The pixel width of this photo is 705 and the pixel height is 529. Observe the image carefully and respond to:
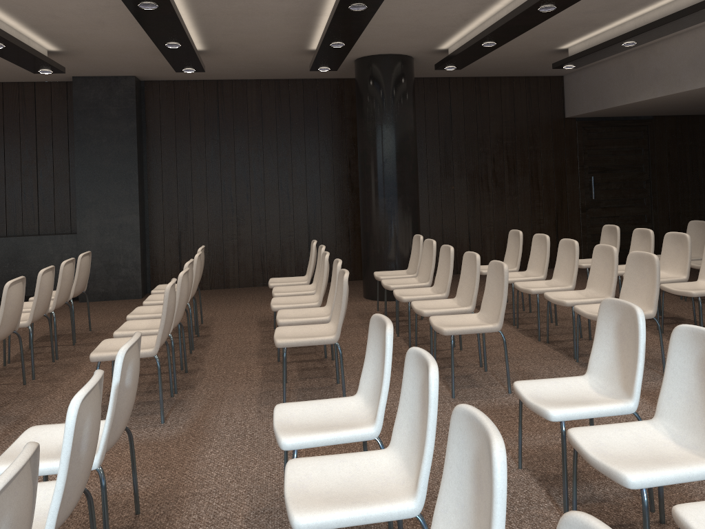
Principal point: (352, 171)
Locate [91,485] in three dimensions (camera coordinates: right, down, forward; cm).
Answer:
(-137, 165, 317)

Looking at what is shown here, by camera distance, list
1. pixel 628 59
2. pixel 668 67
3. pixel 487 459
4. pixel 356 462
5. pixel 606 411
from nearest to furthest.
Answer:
pixel 487 459, pixel 356 462, pixel 606 411, pixel 668 67, pixel 628 59

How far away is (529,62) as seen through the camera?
8659 mm

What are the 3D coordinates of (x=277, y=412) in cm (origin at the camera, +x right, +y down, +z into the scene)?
(-35, 113, 284)

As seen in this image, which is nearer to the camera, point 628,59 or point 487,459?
point 487,459

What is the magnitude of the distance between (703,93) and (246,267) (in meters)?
6.61

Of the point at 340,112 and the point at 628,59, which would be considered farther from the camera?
the point at 340,112

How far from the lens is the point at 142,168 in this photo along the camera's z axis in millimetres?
8853

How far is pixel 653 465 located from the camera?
219cm

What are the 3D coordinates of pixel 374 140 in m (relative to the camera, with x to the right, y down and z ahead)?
(0.28, -0.39, 7.74)

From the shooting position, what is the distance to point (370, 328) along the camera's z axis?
9.77ft

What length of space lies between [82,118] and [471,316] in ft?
20.7

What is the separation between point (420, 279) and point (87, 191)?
4.93 meters

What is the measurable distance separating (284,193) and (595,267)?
16.4 ft

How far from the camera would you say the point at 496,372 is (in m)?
4.75

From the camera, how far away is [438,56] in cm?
797

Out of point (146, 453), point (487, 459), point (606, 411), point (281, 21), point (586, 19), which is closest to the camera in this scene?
point (487, 459)

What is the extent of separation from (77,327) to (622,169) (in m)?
8.53

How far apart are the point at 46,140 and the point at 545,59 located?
7.24 metres

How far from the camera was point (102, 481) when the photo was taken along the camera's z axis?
2.39m

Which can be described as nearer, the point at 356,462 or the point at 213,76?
the point at 356,462

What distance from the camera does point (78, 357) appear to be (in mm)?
5604

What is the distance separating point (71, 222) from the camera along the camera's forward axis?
8.76 m
